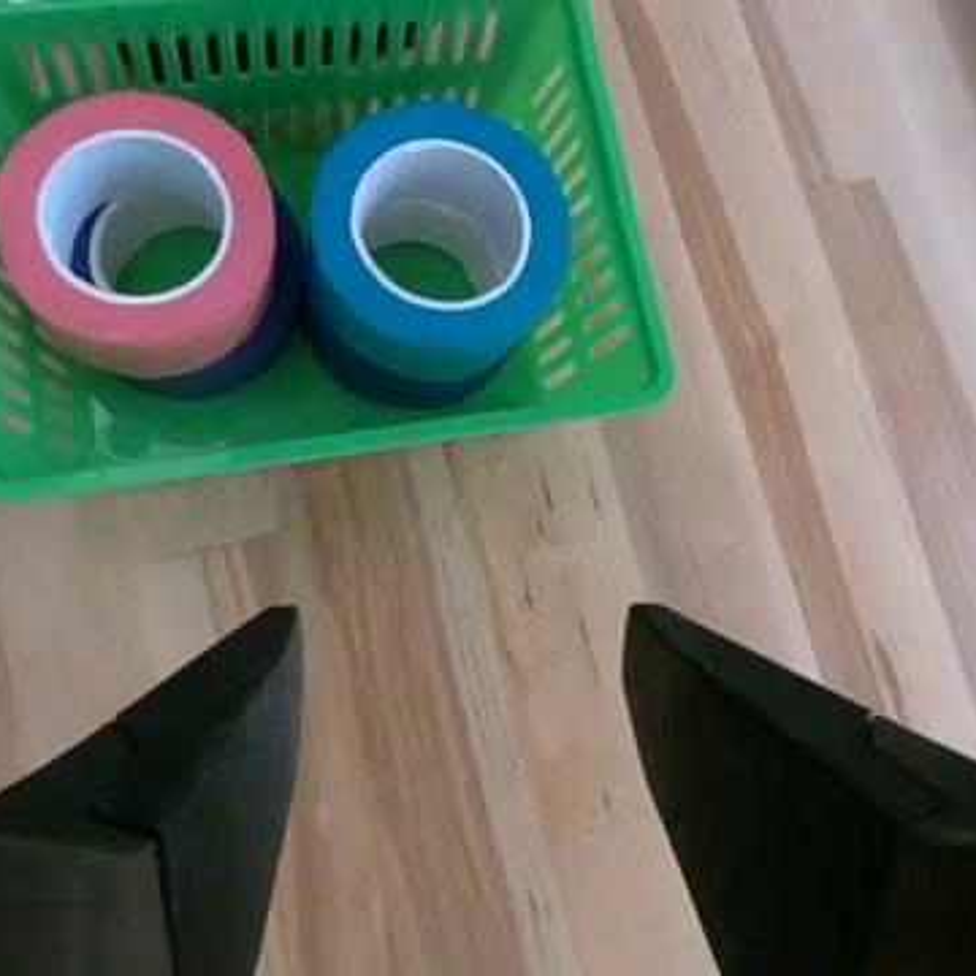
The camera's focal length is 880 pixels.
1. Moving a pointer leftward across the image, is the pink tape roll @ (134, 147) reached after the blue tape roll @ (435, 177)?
yes
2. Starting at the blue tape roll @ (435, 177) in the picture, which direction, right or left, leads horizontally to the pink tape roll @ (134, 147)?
left
